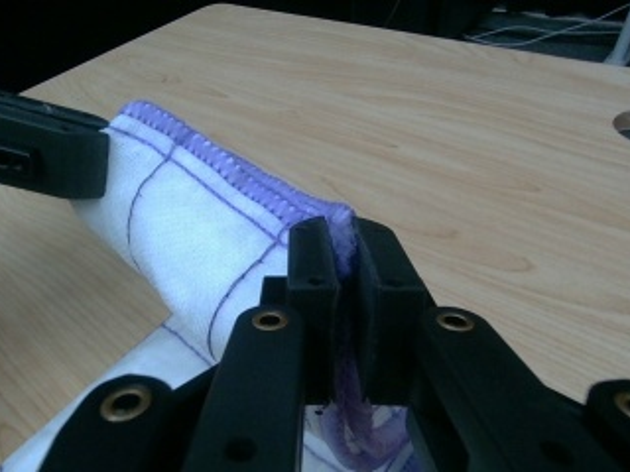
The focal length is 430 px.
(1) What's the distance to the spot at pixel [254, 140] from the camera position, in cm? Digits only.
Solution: 34.3
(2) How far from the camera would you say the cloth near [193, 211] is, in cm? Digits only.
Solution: 11.1
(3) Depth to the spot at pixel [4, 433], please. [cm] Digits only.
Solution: 18.9
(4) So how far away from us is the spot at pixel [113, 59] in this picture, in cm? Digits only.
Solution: 50.0
